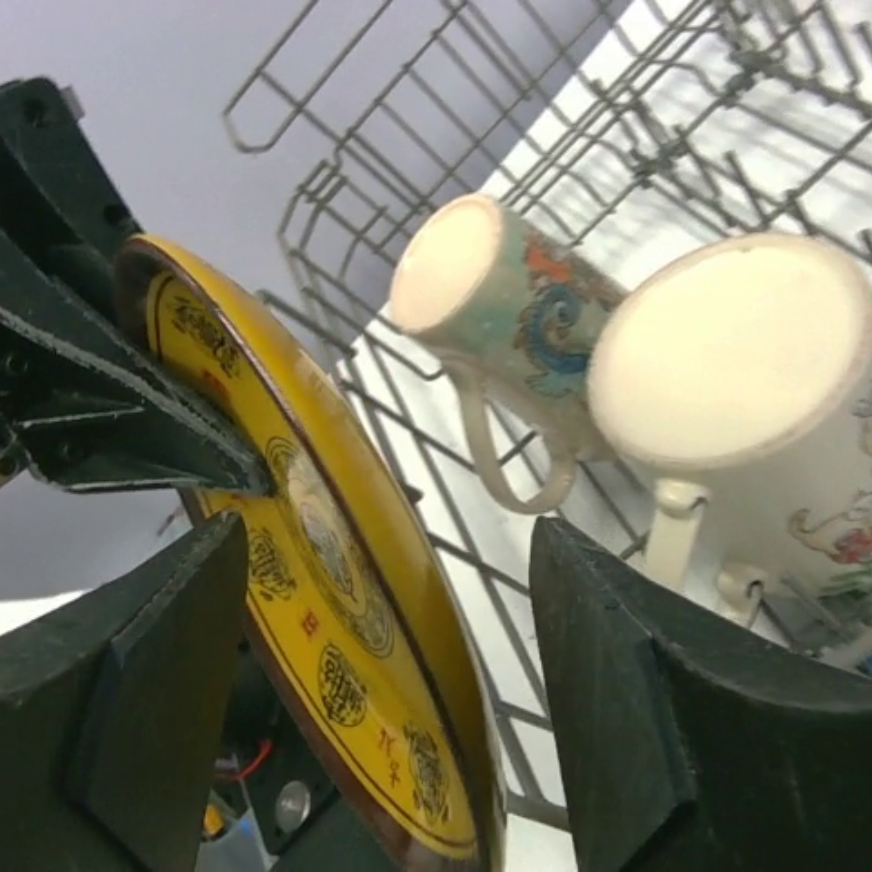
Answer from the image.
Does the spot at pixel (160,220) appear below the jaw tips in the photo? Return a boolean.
False.

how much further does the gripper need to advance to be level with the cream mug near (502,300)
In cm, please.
Around 19 cm.

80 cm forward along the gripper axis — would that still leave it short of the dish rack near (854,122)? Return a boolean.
False

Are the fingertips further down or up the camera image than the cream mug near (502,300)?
Down.

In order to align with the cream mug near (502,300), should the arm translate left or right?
Right.

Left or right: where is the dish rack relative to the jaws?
Right.

